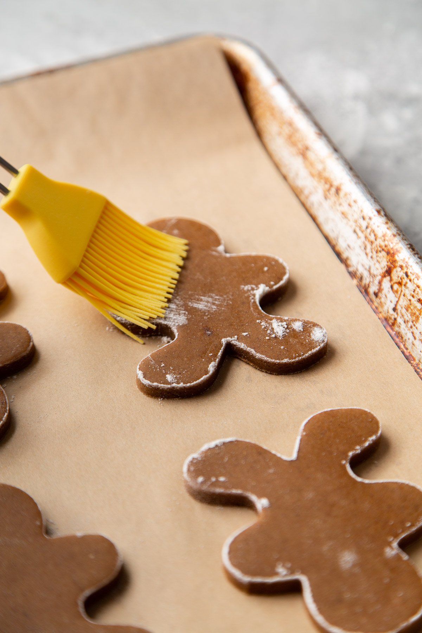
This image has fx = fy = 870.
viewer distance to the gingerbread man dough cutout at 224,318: 31 cm
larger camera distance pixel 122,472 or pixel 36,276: pixel 36,276
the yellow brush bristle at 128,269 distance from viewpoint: 31 cm
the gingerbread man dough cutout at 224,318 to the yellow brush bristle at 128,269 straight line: 4 cm
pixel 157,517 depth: 27 cm
